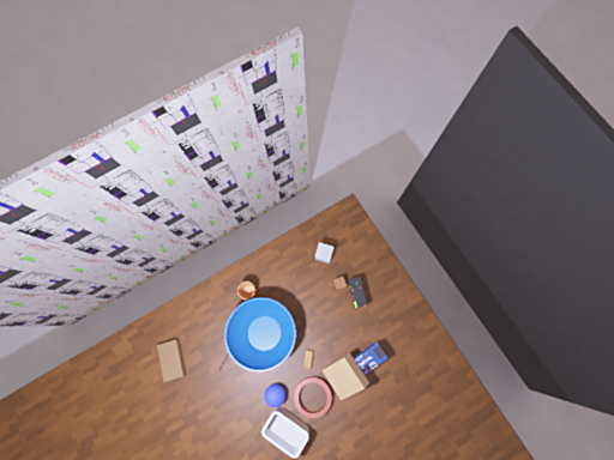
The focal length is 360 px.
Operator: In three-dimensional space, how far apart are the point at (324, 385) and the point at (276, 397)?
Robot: 13.0cm
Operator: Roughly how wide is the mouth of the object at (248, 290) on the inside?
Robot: 4.4cm
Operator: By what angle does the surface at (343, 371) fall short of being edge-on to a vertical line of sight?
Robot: 52°
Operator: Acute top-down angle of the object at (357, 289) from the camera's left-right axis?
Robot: 78°
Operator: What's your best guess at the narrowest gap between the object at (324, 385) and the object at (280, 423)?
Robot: 1.9cm
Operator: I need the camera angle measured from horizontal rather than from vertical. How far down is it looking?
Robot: 75°
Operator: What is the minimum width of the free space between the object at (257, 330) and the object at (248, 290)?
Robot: 1.3cm
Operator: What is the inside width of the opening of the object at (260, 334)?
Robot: 17.6cm
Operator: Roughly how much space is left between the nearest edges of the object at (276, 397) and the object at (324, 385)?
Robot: 2.2cm
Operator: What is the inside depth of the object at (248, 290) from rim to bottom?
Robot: 5.2cm
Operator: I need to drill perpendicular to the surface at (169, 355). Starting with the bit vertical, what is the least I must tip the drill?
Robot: 0°
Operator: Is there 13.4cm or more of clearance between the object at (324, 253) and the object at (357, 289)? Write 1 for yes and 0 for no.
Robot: 0
